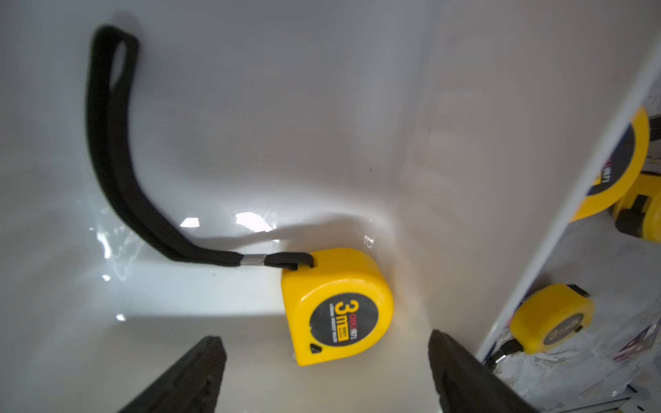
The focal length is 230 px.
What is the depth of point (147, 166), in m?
0.09
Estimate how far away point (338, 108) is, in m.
0.10
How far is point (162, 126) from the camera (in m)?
0.09
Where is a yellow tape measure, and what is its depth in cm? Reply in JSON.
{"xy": [336, 296], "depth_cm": 10.6}
